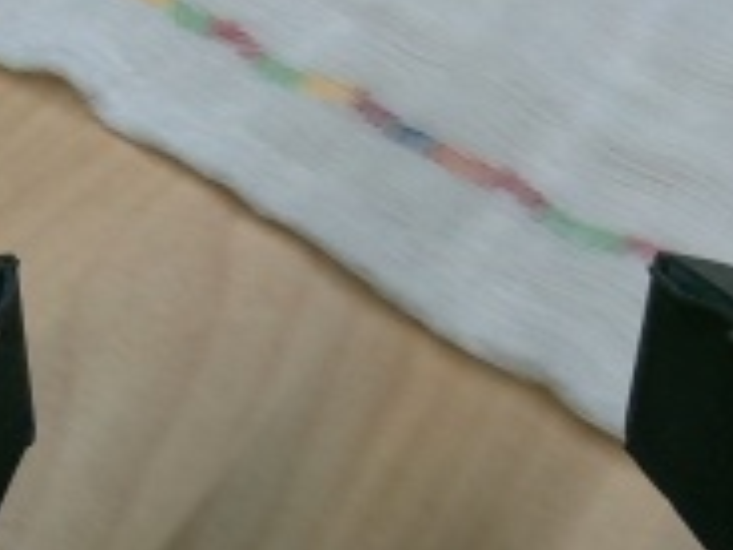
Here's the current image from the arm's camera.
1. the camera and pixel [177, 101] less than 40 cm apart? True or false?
True
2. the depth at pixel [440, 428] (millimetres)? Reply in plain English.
From the viewpoint of this photo, pixel [440, 428] is 135 mm away.
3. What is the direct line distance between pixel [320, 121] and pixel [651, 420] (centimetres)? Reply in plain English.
The 3D distance between pixel [320, 121] and pixel [651, 420] comes to 8.7 cm.
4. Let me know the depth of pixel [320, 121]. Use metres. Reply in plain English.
Pixel [320, 121] appears at a camera distance of 0.164 m.
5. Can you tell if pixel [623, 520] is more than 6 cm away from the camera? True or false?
True
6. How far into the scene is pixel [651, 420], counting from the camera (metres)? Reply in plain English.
From the lens, pixel [651, 420] is about 0.102 m away.
